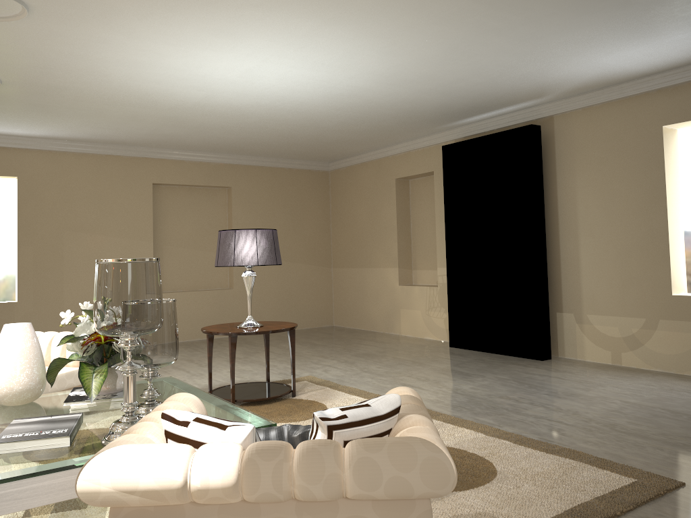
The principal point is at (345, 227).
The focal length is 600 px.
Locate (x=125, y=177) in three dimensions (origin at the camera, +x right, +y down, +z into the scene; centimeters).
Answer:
(-260, -59, 706)

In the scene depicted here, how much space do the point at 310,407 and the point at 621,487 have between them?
6.46ft

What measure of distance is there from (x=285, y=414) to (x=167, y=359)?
4.67 feet

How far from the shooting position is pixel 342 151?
781 cm

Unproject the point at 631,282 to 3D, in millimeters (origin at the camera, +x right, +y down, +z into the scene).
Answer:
(2364, 463, 4944)

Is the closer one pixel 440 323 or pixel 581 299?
pixel 581 299

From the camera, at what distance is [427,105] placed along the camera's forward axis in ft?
18.2

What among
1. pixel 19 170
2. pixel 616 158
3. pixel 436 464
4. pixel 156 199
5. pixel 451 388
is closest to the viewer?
pixel 436 464

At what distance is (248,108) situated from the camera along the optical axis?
5.47 metres

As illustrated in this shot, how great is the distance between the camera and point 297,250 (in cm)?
833

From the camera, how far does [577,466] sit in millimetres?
2660

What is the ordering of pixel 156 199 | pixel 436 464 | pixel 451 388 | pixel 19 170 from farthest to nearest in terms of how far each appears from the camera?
pixel 156 199 > pixel 19 170 > pixel 451 388 > pixel 436 464

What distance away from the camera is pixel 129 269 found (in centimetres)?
220

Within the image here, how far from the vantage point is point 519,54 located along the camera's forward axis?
13.8 ft

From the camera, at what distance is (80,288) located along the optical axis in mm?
6713

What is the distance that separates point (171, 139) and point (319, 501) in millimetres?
5982

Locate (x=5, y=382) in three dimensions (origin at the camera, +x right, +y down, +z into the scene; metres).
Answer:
(-1.59, 0.73, 2.79)

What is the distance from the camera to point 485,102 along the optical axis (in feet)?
18.1

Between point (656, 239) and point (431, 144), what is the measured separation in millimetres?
2785

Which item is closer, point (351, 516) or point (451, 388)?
point (351, 516)

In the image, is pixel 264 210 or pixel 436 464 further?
pixel 264 210

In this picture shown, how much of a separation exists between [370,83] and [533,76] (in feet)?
4.24

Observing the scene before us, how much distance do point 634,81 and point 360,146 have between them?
342 cm
